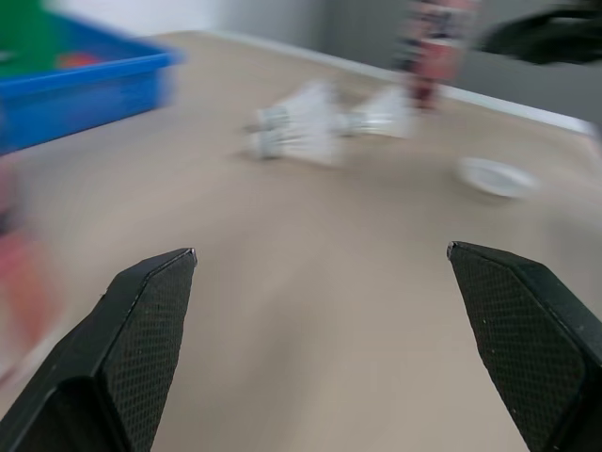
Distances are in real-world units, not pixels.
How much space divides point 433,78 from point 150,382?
0.529 metres

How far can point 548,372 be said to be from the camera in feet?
0.205

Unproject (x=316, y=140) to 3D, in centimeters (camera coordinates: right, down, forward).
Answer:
(1.4, -8.4, 36.5)

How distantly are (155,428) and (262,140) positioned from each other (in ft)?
1.064

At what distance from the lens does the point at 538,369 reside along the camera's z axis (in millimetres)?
65

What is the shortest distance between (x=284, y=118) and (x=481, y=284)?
12.72 inches

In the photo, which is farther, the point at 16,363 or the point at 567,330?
the point at 16,363

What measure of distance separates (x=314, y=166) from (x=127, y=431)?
0.311 m

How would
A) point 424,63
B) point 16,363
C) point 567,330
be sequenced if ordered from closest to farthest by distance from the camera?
1. point 567,330
2. point 16,363
3. point 424,63

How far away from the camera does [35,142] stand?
31.0cm

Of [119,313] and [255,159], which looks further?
[255,159]

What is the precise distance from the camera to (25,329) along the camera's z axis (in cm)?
15.7

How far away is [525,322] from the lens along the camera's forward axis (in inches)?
2.72

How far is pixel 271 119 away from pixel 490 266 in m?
0.327

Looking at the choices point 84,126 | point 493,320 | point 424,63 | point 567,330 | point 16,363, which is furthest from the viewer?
point 424,63

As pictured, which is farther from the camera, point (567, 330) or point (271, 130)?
point (271, 130)

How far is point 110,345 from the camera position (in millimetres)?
59

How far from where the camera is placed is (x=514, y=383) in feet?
0.238

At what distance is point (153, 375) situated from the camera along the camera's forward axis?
0.071 meters

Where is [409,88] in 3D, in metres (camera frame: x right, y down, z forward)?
(0.149, -0.191, 0.510)

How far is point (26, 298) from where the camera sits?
16.4 cm

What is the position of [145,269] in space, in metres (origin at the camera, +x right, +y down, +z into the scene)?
(-0.033, 0.009, 0.078)

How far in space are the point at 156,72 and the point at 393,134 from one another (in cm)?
26.6
